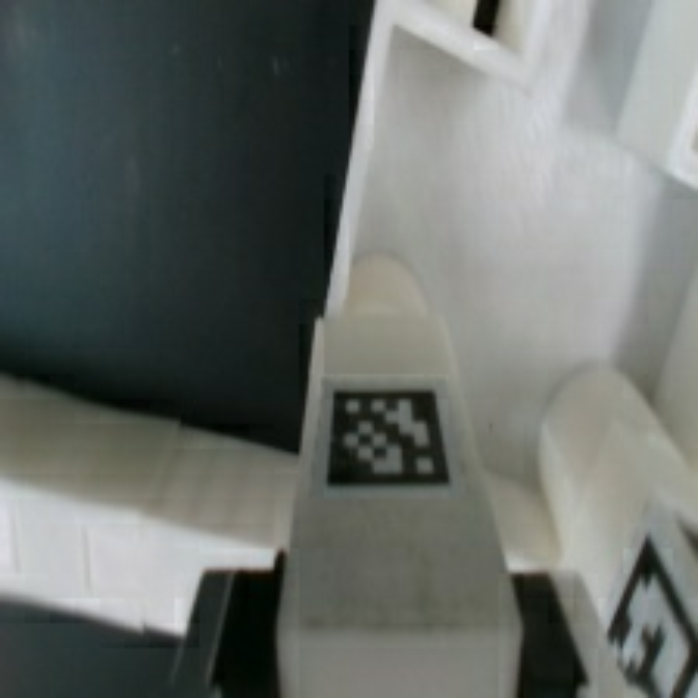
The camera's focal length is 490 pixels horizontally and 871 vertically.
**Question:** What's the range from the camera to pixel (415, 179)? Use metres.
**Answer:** 0.139 metres or so.

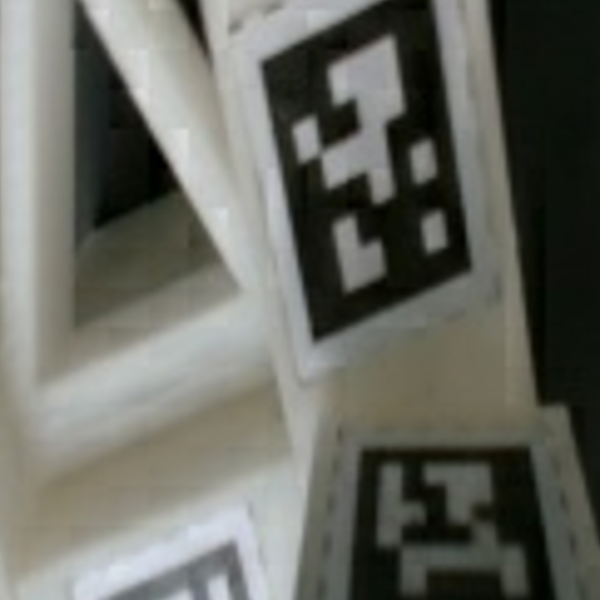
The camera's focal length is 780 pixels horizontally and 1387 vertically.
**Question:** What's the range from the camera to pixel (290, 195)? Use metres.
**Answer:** 0.097 metres or so.

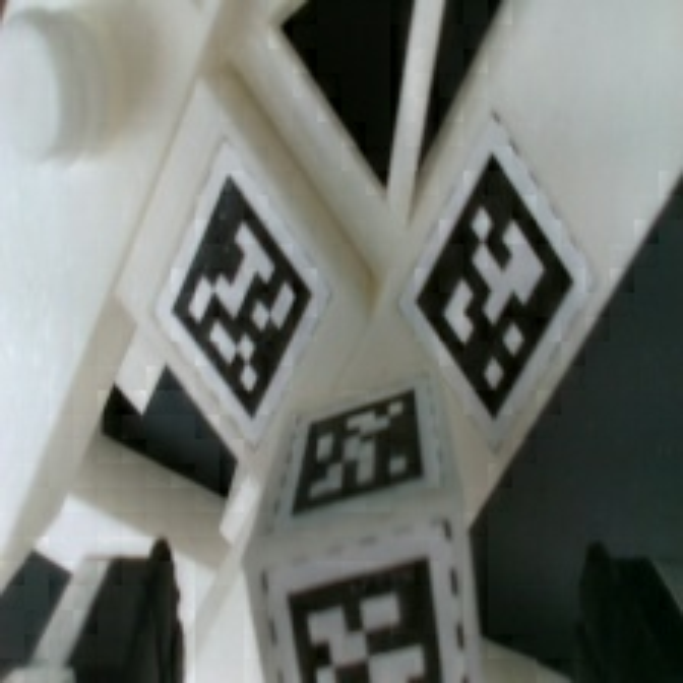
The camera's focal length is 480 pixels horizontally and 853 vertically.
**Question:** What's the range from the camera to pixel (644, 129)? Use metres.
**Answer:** 0.078 metres or so.

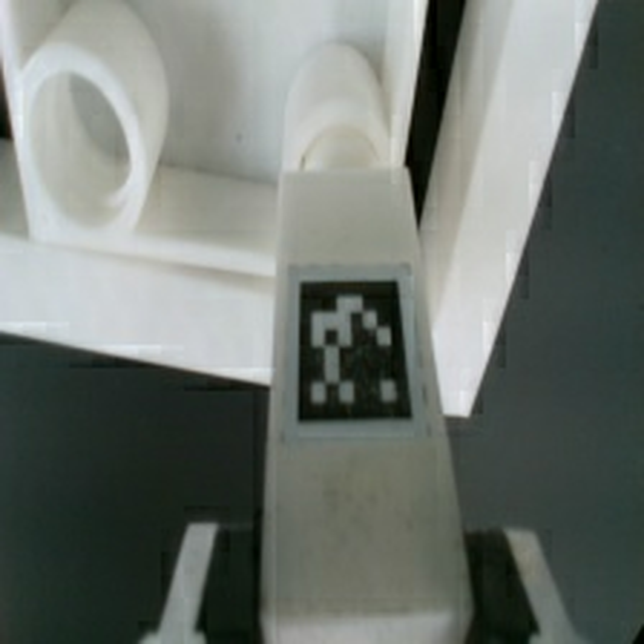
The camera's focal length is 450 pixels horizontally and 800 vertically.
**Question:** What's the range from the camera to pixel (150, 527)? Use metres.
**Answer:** 0.212 metres or so.

